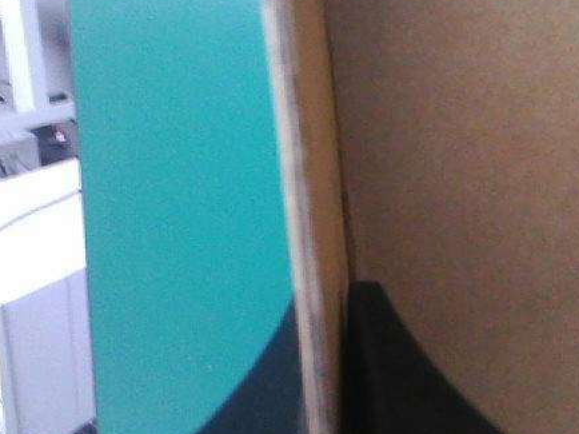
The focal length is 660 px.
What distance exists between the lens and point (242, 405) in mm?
82

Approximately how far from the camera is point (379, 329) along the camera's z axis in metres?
0.098

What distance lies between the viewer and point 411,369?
0.087 metres

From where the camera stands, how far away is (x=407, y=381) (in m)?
0.085

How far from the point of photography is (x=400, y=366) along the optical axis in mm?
88

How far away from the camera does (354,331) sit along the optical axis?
3.95 inches

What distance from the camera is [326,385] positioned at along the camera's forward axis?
0.089 metres
